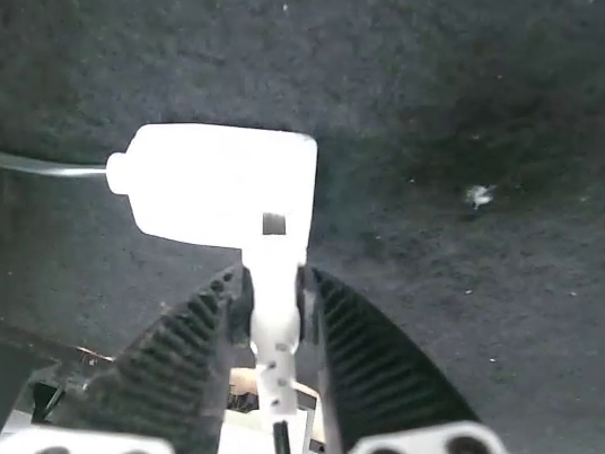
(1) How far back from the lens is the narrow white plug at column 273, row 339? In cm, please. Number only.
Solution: 12.7
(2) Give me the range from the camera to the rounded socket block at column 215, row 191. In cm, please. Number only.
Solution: 13.3
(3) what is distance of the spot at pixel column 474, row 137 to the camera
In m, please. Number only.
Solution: 0.127
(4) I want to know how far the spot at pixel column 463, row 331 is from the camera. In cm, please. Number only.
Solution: 19.1
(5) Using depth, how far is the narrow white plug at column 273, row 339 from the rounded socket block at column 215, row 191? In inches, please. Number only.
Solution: 1.6
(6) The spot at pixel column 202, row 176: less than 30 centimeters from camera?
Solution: yep
